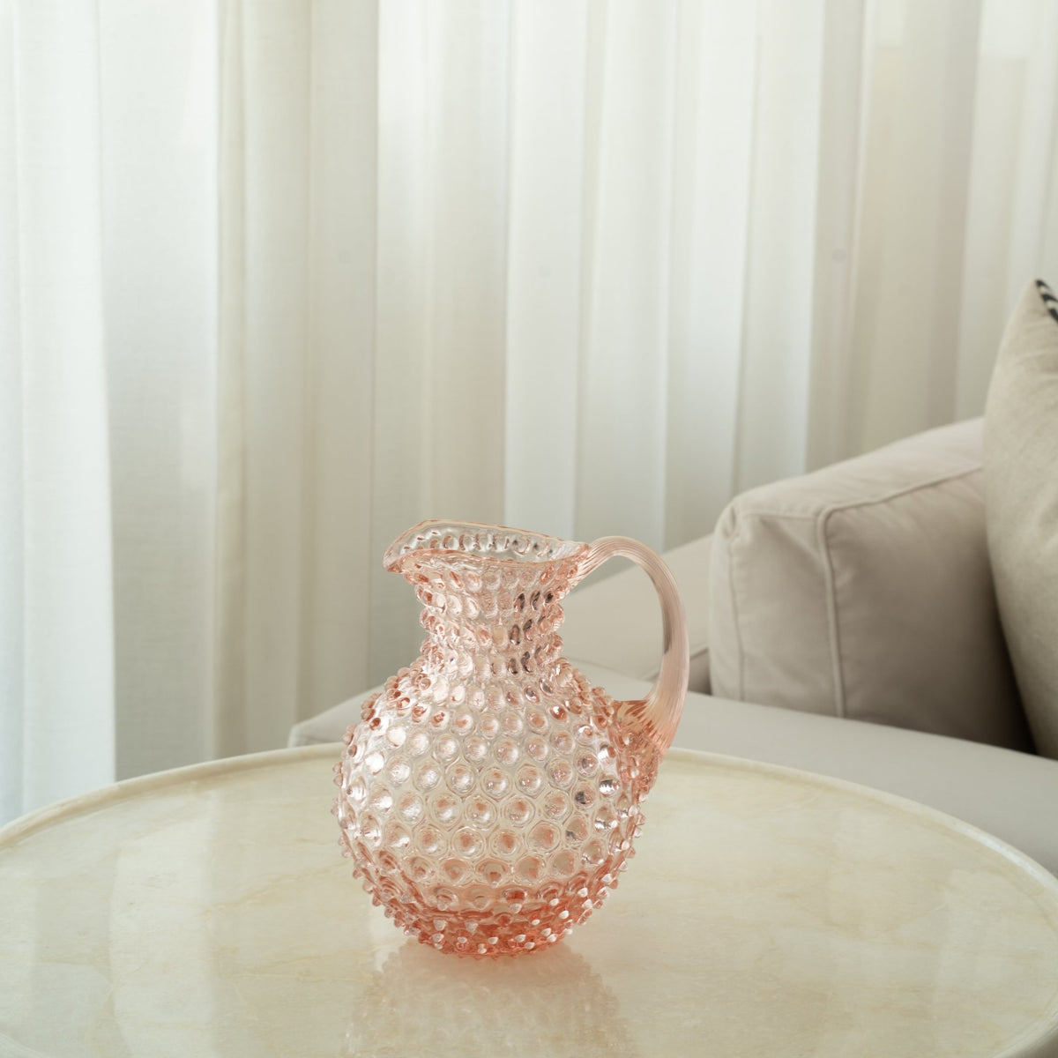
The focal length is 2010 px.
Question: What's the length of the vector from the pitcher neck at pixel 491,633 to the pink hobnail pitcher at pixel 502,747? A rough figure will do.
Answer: 7 cm

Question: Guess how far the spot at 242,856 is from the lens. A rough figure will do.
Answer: 125 cm

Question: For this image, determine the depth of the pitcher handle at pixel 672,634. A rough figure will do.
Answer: 120 cm

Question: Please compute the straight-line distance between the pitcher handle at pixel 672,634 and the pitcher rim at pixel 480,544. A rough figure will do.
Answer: 15 cm

